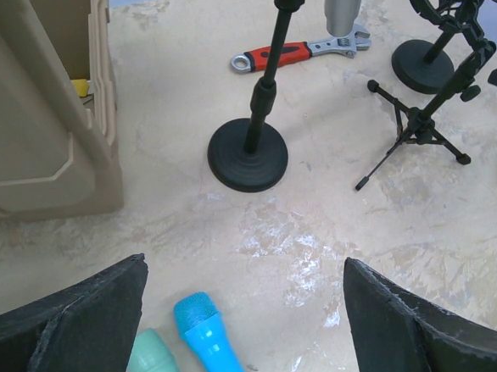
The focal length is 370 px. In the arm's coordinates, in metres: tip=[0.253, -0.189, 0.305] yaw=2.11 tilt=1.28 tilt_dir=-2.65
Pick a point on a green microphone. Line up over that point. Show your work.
Green microphone: at (153, 369)
Spot straight below the gripper: (219, 330)
Offset right in the picture ≈ -0.062 m
Offset up in the picture ≈ -0.037 m
Picture right, in the arm's axes = (cos(yaw), sin(yaw)) = (cos(2.11), sin(2.11)) = (-0.513, 0.858)
Picture up, in the arm's axes = (-sin(yaw), cos(yaw)) = (-0.858, -0.513)
Move = offset right × picture right + offset up × picture up = -0.062 × (-0.513, 0.858) + (-0.037) × (-0.858, -0.513) = (0.064, -0.034) m
Goal = tip + move = (0.253, -0.189) + (0.064, -0.034) = (0.317, -0.223) m
Distance to move = √(0.064² + (-0.034)²) = 0.072 m
Lined up before moving (within 0.02 m)? 0.072 ≥ 0.02, so no
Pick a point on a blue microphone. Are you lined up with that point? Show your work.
Blue microphone: at (198, 318)
Spot straight below the gripper: (219, 330)
Offset right in the picture ≈ -0.022 m
Offset up in the picture ≈ 0.011 m
Picture right, in the arm's axes = (cos(yaw), sin(yaw)) = (cos(2.11), sin(2.11)) = (-0.513, 0.858)
Picture up, in the arm's axes = (-sin(yaw), cos(yaw)) = (-0.858, -0.513)
Move = offset right × picture right + offset up × picture up = -0.022 × (-0.513, 0.858) + 0.011 × (-0.858, -0.513) = (0.002, -0.025) m
Goal = tip + move = (0.253, -0.189) + (0.002, -0.025) = (0.255, -0.214) m
Distance to move = √(0.002² + (-0.025)²) = 0.025 m
Lined up (within 0.02 m)? 0.025 ≥ 0.02, so no
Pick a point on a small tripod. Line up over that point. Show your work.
Small tripod: at (420, 134)
Spot straight below the gripper: (219, 330)
Offset right in the picture ≈ 0.258 m
Offset up in the picture ≈ 0.257 m
Picture right, in the arm's axes = (cos(yaw), sin(yaw)) = (cos(2.11), sin(2.11)) = (-0.513, 0.858)
Picture up, in the arm's axes = (-sin(yaw), cos(yaw)) = (-0.858, -0.513)
Move = offset right × picture right + offset up × picture up = 0.258 × (-0.513, 0.858) + 0.257 × (-0.858, -0.513) = (-0.353, 0.090) m
Goal = tip + move = (0.253, -0.189) + (-0.353, 0.090) = (-0.100, -0.099) m
Distance to move = √((-0.353)² + 0.090²) = 0.364 m
Lined up before moving (within 0.02 m)? 0.364 ≥ 0.02, so no
